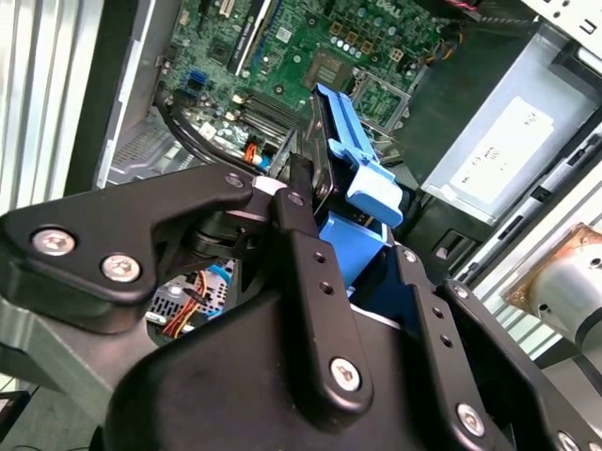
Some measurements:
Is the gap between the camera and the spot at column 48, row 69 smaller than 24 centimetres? Nope.
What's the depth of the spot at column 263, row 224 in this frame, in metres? 0.105 metres.
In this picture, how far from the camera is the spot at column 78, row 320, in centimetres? 6.3 centimetres.
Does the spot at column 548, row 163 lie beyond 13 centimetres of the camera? Yep.
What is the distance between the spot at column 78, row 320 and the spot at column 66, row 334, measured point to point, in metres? 0.003 metres.
